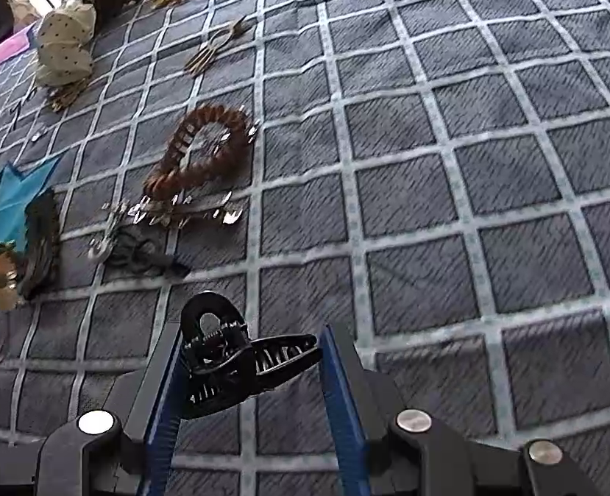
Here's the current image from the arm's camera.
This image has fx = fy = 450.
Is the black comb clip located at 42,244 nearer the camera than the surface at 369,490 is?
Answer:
No
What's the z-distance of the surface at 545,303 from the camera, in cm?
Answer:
14 cm.
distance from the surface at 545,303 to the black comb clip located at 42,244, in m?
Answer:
Around 0.25 m, point to point.
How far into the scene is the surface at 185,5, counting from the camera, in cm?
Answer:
34 cm, roughly.
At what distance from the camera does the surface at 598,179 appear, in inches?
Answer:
Estimated at 6 in.
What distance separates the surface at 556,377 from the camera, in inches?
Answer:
It's roughly 5 in from the lens.
